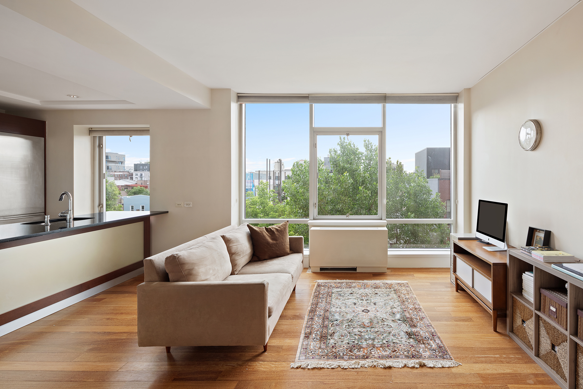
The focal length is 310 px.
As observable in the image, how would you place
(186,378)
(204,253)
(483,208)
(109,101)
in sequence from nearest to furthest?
(186,378), (204,253), (483,208), (109,101)

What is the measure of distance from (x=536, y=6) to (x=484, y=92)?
1.73m

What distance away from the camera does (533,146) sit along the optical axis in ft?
9.64

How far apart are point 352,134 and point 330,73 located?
4.14ft

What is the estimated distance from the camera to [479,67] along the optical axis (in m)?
3.67

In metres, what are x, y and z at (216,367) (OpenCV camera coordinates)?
(-0.51, 1.19, 2.15)

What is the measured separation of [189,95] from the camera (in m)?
3.96

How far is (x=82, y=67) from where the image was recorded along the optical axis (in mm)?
2930

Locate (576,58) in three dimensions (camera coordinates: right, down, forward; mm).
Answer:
(2195, -1047, 2426)

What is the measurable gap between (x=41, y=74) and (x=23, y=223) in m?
1.58

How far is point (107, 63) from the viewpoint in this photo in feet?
9.27

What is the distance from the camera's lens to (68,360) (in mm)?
2275

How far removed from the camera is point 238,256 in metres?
3.20

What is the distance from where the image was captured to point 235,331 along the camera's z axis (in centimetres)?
217

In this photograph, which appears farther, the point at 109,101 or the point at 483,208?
the point at 109,101

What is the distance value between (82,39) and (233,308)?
2.35m

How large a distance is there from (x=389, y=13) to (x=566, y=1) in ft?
4.17

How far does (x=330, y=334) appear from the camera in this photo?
8.61 feet

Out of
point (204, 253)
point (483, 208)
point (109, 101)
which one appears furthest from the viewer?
point (109, 101)

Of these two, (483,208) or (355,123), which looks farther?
(355,123)

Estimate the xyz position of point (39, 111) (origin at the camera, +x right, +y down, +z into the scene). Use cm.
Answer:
(-373, -124, 466)

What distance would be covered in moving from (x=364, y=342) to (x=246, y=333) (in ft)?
3.15
